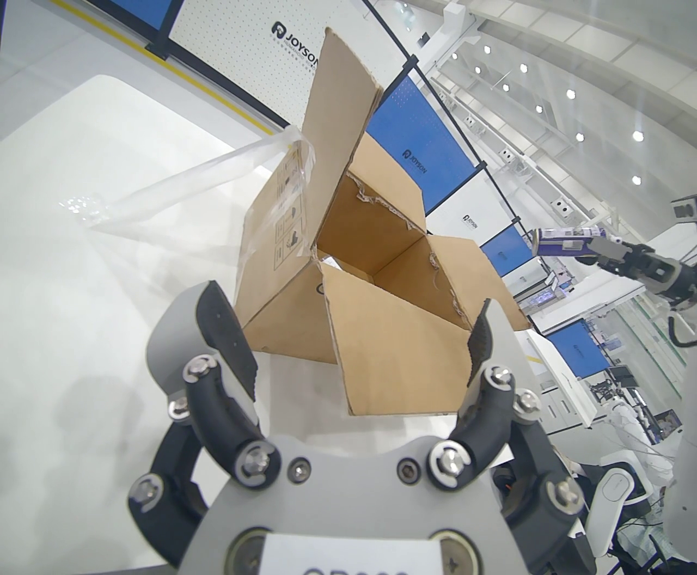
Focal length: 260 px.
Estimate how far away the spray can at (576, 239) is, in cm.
38.1
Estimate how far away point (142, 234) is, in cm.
28.6
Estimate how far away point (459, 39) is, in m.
4.438
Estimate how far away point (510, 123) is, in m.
4.969
